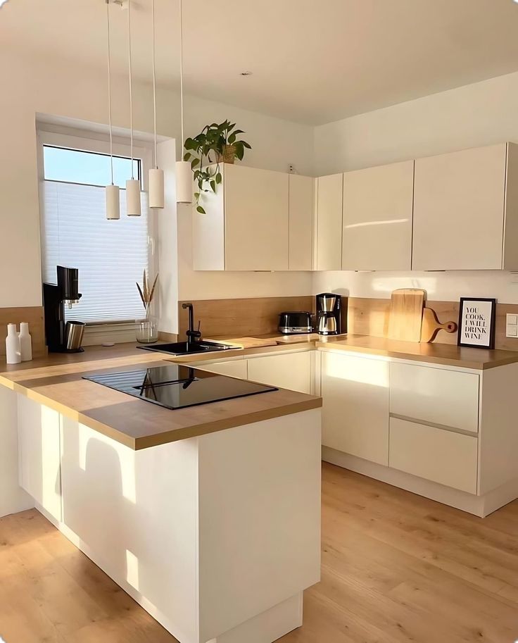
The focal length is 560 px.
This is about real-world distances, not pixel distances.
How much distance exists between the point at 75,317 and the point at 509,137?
2.93 metres

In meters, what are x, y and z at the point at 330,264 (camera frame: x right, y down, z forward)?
(0.53, -0.42, 4.08)

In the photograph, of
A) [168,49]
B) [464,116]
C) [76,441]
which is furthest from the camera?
[464,116]

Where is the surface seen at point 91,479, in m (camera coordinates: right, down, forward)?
(-0.72, 0.68, 2.38)

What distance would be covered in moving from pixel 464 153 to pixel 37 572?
3122 millimetres

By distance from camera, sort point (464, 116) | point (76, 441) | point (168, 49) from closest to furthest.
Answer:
point (76, 441), point (168, 49), point (464, 116)

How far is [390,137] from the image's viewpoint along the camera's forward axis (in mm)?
4031

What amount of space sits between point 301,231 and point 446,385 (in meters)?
1.62

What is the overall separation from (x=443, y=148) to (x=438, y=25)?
1102mm

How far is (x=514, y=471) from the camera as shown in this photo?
322 cm

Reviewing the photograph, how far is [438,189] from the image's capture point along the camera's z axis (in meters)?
3.37

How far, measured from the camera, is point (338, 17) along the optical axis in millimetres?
2635

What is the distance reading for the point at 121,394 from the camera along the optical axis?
2234 mm

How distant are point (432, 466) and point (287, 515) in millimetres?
1484

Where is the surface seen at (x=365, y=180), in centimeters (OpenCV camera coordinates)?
(73, -96, 379)

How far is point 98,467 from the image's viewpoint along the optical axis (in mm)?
2344

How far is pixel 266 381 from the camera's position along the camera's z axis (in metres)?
3.57

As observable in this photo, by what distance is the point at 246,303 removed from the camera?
13.8 feet

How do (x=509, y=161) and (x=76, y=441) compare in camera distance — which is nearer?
(x=76, y=441)

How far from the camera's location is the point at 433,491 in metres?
3.30

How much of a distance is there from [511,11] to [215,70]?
1611mm

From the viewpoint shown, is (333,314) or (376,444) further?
(333,314)

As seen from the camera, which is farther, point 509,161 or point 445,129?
point 445,129
